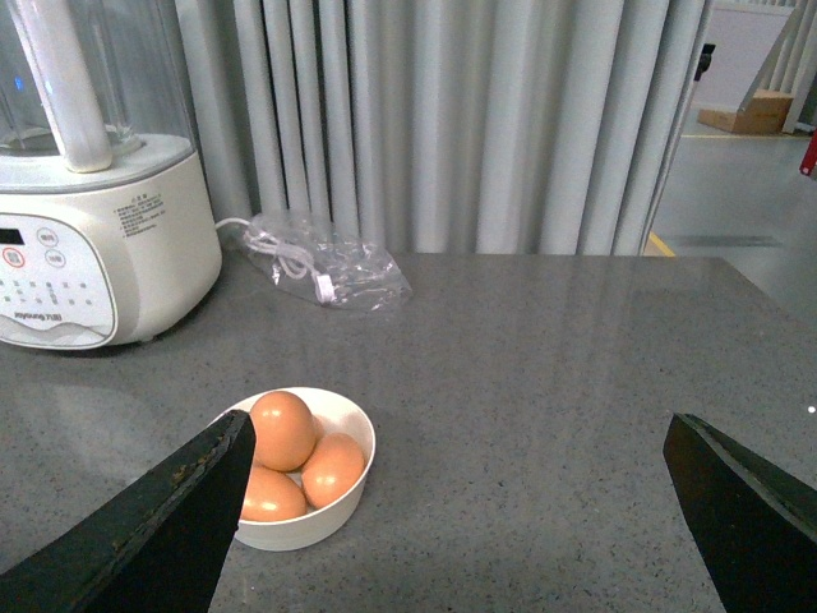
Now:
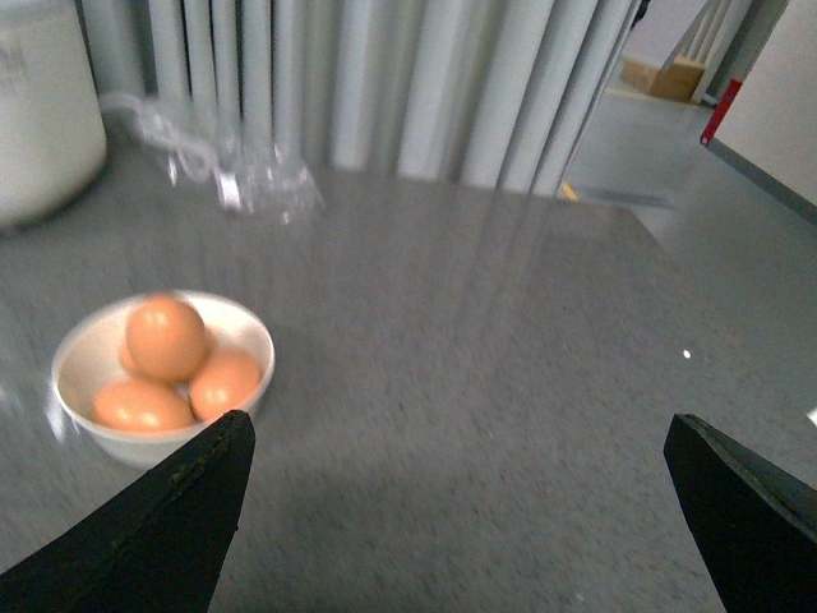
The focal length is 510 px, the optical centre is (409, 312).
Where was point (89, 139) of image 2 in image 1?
[209, 256]
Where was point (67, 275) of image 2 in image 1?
[194, 376]
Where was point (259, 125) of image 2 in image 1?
[347, 224]
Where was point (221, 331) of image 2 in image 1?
[327, 420]
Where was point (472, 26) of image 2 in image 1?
[534, 110]
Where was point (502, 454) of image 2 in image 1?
[610, 529]
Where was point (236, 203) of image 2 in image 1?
[332, 297]
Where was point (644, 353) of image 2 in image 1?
[759, 411]
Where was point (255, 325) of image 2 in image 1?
[356, 411]
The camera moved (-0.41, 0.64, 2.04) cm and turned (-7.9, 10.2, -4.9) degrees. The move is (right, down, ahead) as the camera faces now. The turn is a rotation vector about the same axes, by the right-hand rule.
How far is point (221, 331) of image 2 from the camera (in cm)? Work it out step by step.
In image 1: (327, 420)
Lens distortion: small
Corrected for the turn = (327, 420) rotated by (7.9, -10.2, 4.9) degrees = (226, 340)
Shift in y = 340 − 331 = 9 px, too small to triangulate
Depth ≈ 34.9 cm
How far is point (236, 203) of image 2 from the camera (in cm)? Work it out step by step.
In image 1: (332, 297)
Lens distortion: small
Corrected for the turn = (332, 297) rotated by (7.9, -10.2, 4.9) degrees = (238, 212)
Shift in y = 212 − 203 = 9 px, too small to triangulate
Depth ≈ 52.2 cm
